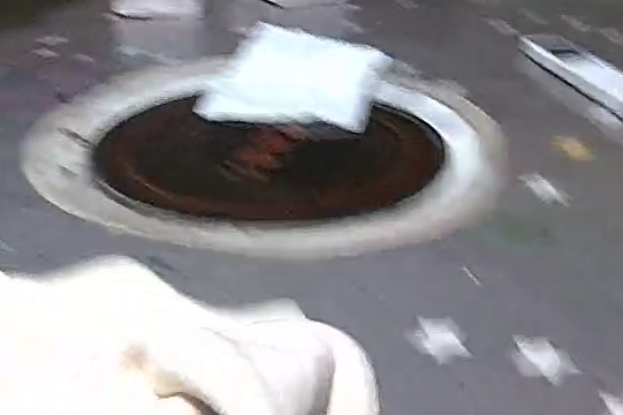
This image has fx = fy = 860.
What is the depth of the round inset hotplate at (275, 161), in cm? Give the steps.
Real span ≈ 31.5 cm
Endpoints: (28, 137), (499, 184)
Span in the image = sqrt((499 - 28)^2 + (184 - 137)^2) = 473 px
Depth = focal length * real span / span in the image = 860 * 31.5 / 473 = 57.3 cm
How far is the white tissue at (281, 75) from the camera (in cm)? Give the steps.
Real span ≈ 12.2 cm
Endpoints: (222, 71), (375, 83)
Span in the image = sqrt((375 - 222)^2 + (83 - 71)^2) = 153 px
Depth = focal length * real span / span in the image = 860 * 12.2 / 153 = 68.6 cm
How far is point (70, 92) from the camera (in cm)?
65.3
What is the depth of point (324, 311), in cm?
39.2
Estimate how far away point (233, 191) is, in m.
0.51
